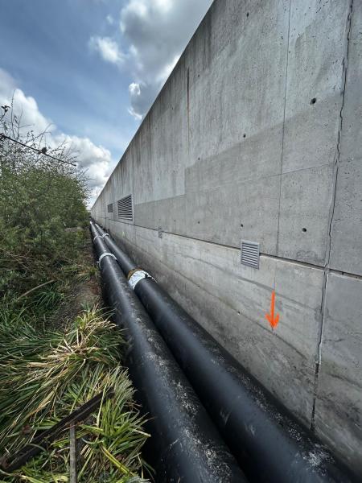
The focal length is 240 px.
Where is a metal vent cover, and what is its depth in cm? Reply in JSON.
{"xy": [250, 253], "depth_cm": 258.8}
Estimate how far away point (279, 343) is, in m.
2.335
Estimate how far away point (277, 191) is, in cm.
225.3
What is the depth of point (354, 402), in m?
1.775
